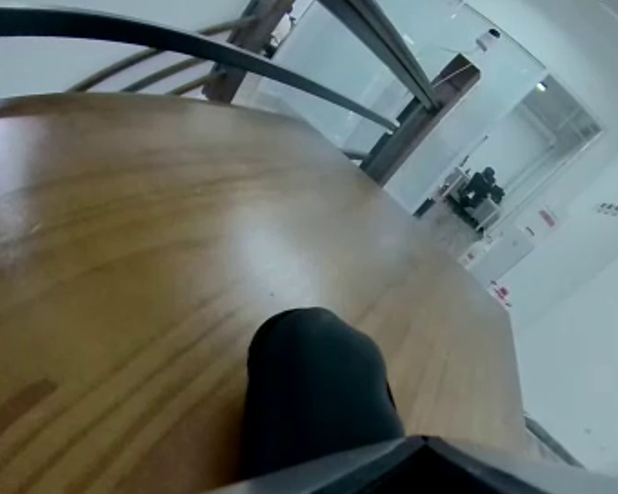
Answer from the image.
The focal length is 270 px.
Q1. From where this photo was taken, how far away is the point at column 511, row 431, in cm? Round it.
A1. The depth is 18 centimeters.

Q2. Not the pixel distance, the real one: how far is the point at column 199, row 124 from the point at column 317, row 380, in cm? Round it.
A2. Roughly 34 centimeters.

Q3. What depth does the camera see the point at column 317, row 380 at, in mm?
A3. I'd say 112 millimeters.

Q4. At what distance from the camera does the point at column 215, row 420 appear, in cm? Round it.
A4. Roughly 12 centimeters.

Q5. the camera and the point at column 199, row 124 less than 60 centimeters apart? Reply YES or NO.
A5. YES

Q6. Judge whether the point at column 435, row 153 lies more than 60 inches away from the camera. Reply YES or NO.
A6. YES

